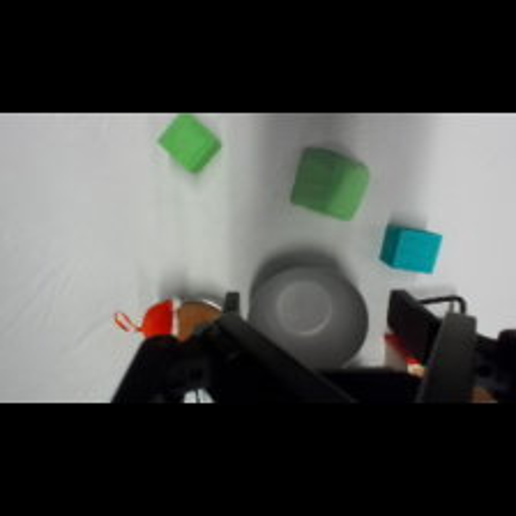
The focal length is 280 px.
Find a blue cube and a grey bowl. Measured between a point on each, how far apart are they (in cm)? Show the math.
Blue cube: pixel (411, 247), depth ≈ 38.0 cm
Grey bowl: pixel (309, 314), depth ≈ 45.2 cm
Difference across the image ≈ 16.3 cm
Depth difference = 45.2 - 38.0 = 7.2 cm
Distance = sqrt(difference across the image^2 + depth difference^2) = sqrt(16.3^2 + 7.2^2) = 17.8 cm
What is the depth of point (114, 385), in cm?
50.8
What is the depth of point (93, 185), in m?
0.43
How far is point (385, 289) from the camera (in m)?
0.45
